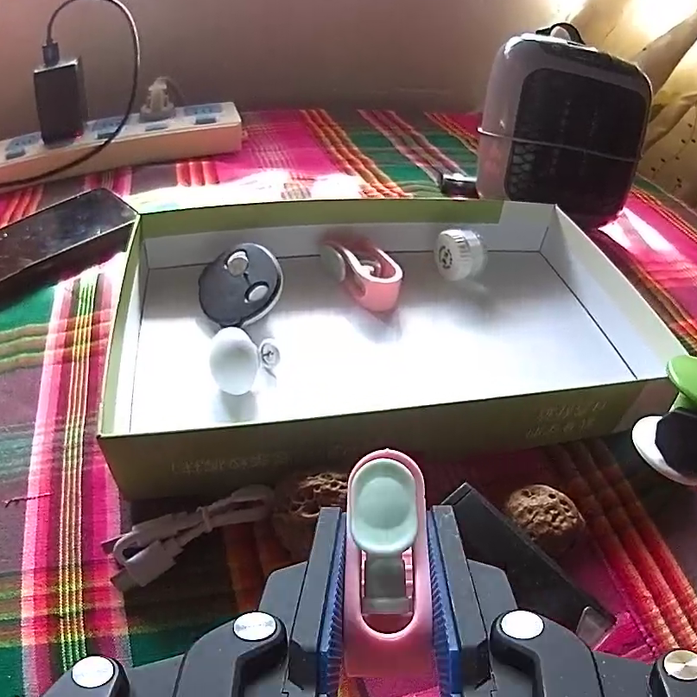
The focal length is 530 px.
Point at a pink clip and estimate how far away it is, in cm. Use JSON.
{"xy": [385, 640], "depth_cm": 9.2}
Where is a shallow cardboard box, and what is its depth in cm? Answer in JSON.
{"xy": [548, 348], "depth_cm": 25.7}
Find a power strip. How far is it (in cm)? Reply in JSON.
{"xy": [199, 129], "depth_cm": 37.0}
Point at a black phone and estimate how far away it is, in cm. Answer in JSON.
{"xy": [73, 235], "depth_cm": 26.6}
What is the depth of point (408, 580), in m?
0.100
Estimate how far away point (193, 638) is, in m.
0.141
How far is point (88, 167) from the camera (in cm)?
35.1
